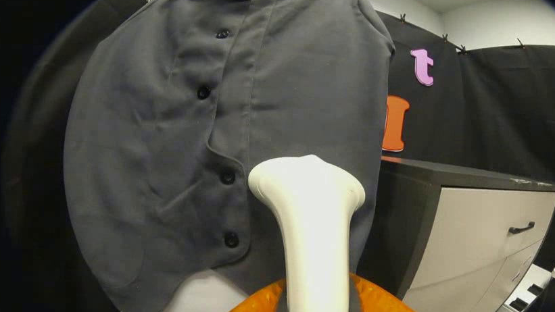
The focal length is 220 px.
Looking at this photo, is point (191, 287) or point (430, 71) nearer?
point (191, 287)

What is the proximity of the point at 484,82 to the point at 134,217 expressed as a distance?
69.05 inches

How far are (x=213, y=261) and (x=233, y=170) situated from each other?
0.116 metres

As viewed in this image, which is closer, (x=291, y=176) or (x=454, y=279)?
(x=291, y=176)

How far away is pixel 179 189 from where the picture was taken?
0.215 meters

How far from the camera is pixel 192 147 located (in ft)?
0.726

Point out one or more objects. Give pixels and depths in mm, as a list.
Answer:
- cabinet (476, 240): 181 mm
- grey shirt (220, 138): 226 mm
- garment steamer (312, 260): 105 mm

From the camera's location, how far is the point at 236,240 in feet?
0.712

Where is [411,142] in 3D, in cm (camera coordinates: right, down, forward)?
(69.0, -10.2, 101.0)

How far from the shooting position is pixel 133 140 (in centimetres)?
21.4

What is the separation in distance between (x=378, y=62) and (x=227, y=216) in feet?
0.904

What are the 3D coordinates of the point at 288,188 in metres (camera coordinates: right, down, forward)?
(0.007, 0.024, 0.142)

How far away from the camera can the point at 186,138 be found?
22.3 centimetres

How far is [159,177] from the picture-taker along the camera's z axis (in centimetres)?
21.6

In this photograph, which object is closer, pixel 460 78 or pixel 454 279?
pixel 454 279

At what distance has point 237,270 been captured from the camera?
0.213 meters

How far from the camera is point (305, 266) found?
0.340 feet

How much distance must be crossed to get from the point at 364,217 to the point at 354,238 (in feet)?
0.104
